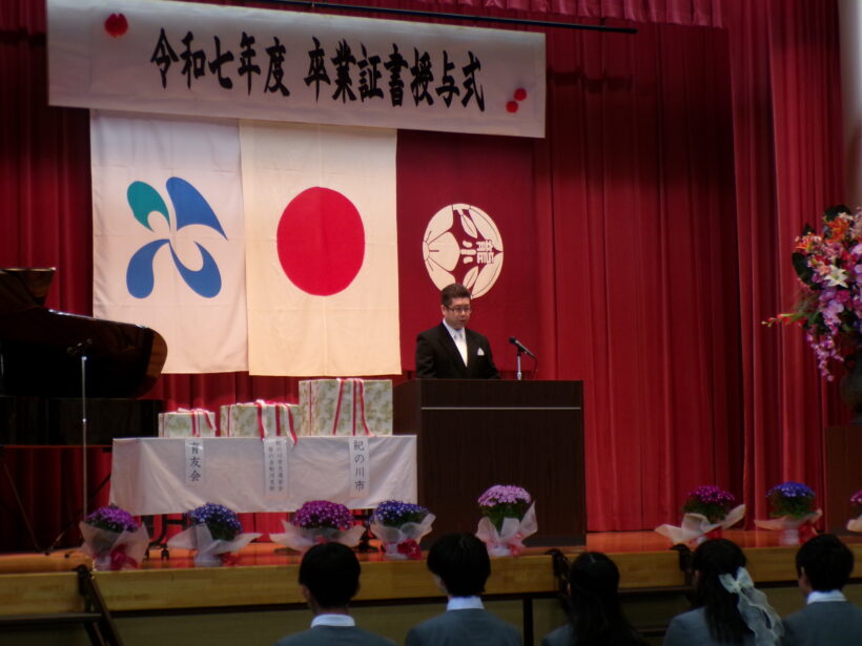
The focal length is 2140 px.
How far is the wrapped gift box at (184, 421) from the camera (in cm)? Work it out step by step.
Edge pixels: (158, 423), (217, 422)
Actual size ≈ 34.7 cm
Apparent size = √((217 - 158)² + (423 - 422)²) = 59 px
Distance from the camera = focal length · actual size / apparent size = 2140 · 34.7 / 59 = 1258.6 cm
